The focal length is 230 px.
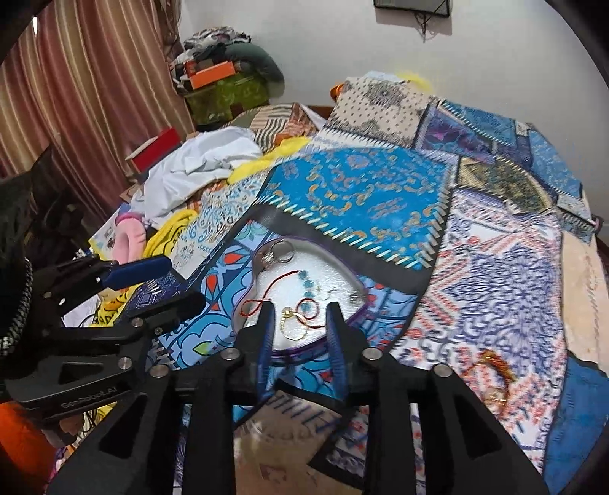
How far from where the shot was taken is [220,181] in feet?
2.063

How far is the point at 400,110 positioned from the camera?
1.464ft

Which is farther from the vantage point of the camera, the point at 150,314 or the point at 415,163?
the point at 415,163

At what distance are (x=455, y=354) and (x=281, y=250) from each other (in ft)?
0.526

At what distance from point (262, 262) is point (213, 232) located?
0.140 meters

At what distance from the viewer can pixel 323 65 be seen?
1.146m

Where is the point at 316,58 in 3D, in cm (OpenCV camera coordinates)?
(13.1, -123.4, 111.8)

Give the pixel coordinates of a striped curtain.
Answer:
[76,95]

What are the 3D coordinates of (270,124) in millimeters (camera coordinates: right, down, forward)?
(-112, -551, 907)

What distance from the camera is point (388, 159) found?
0.320 meters

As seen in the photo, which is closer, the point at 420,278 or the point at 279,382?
the point at 279,382

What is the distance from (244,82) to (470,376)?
1.716 metres

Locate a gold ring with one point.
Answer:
[293, 324]

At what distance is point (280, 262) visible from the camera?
8.02 inches

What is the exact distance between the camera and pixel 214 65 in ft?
3.448

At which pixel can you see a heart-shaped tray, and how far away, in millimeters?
(345, 274), 180 millimeters

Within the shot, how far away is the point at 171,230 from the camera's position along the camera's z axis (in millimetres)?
539

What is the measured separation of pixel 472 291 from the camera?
0.142m

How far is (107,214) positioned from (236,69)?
1298mm

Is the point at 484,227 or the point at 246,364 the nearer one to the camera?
the point at 246,364
